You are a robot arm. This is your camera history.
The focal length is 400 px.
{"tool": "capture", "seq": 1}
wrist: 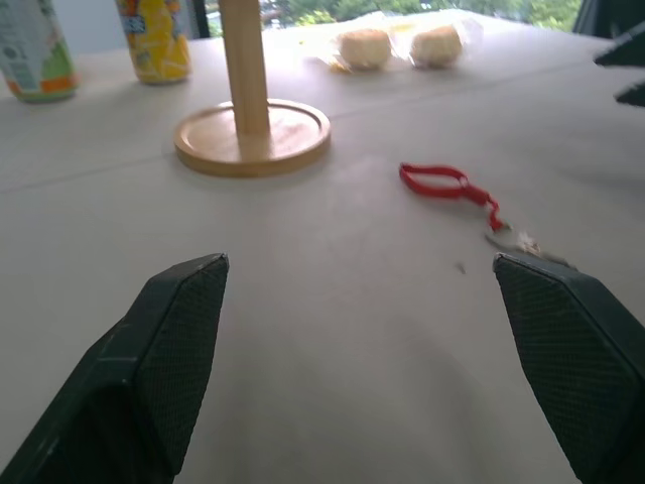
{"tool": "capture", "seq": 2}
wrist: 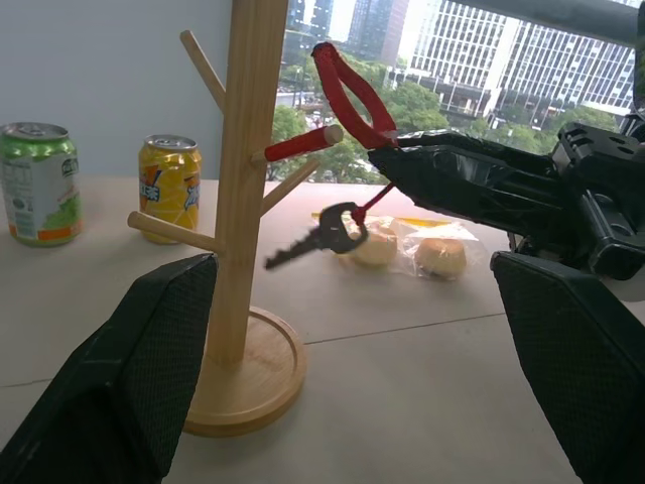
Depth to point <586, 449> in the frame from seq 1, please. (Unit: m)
0.067 m
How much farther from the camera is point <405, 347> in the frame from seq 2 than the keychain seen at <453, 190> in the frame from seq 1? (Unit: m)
0.135 m
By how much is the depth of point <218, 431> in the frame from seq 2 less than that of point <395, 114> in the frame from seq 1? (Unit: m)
0.114 m
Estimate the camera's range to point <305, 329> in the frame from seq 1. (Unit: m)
0.164 m
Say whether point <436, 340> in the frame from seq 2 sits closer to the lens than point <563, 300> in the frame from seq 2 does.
no
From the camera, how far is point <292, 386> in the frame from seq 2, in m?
0.298 m
